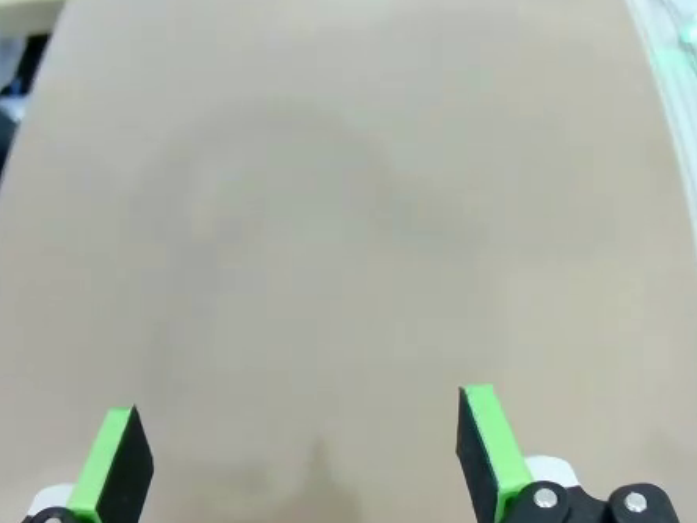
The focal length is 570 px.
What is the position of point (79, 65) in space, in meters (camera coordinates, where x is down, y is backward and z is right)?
(-0.173, -0.442, -0.234)

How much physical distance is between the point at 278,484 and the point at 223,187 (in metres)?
0.217

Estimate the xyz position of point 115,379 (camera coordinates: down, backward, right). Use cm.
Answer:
(8.1, -36.0, -15.7)

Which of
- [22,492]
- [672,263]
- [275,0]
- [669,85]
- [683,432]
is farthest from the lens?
[669,85]

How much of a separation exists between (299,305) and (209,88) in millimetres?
197

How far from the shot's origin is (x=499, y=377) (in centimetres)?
39.2

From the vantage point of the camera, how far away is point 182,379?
14.42 inches

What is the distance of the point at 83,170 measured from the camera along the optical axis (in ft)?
1.341

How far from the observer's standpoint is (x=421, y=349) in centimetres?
39.3

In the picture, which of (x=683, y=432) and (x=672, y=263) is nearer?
(x=683, y=432)

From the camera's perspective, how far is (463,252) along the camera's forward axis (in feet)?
1.382

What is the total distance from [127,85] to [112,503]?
0.411 meters

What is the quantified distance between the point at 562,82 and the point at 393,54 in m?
0.162

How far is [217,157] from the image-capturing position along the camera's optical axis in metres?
0.425

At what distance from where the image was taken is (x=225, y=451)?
0.354 m

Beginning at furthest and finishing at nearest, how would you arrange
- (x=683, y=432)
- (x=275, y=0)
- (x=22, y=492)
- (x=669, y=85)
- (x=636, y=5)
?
1. (x=636, y=5)
2. (x=669, y=85)
3. (x=275, y=0)
4. (x=683, y=432)
5. (x=22, y=492)

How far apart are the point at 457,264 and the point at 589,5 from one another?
0.351m

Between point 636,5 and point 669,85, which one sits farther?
point 636,5

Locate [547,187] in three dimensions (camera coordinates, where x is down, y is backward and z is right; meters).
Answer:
(-0.060, -0.449, 0.164)

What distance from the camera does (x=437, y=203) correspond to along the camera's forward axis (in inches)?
17.01

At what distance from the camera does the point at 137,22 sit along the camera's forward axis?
46.3cm

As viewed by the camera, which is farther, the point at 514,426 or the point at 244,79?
the point at 244,79

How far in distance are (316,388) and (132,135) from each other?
0.243 metres
